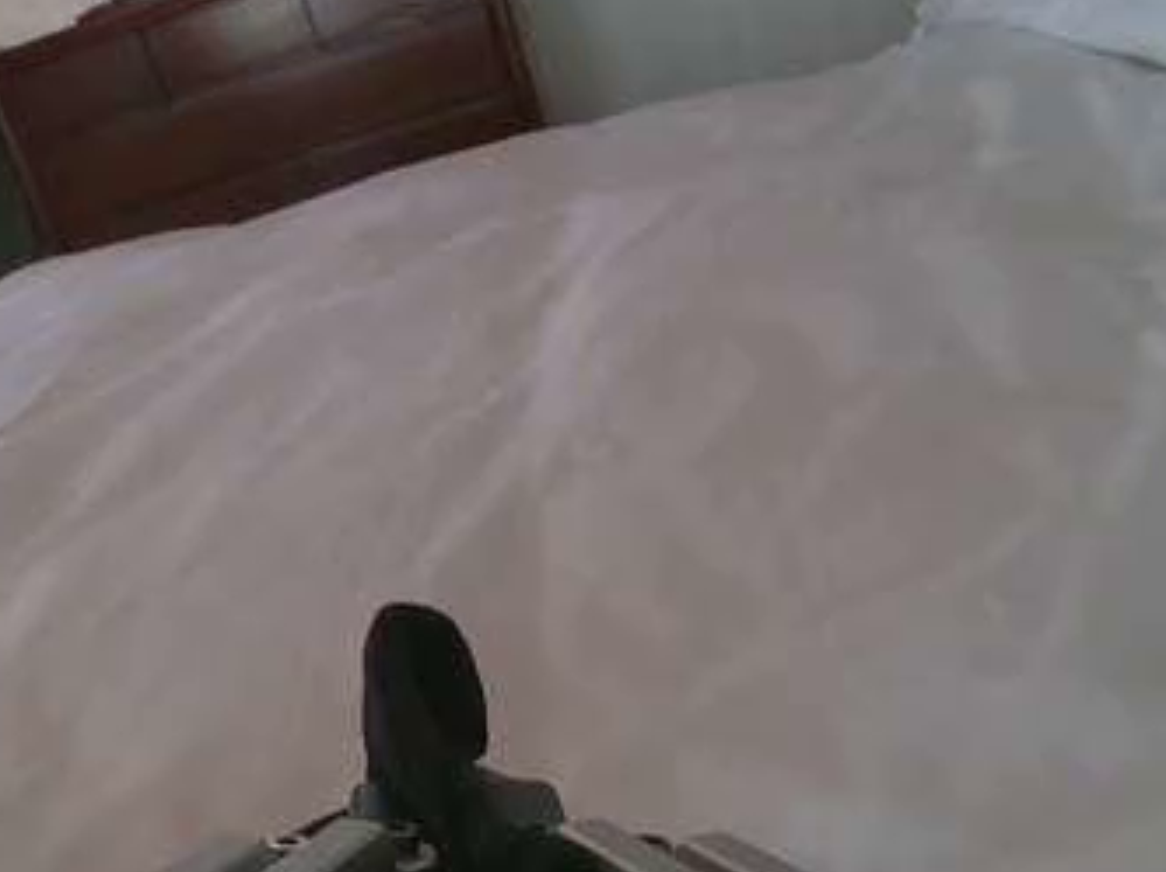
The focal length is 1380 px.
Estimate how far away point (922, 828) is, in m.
0.344
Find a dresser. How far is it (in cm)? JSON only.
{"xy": [243, 92], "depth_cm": 291.7}
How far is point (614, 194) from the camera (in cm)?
100.9
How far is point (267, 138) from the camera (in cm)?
295.0
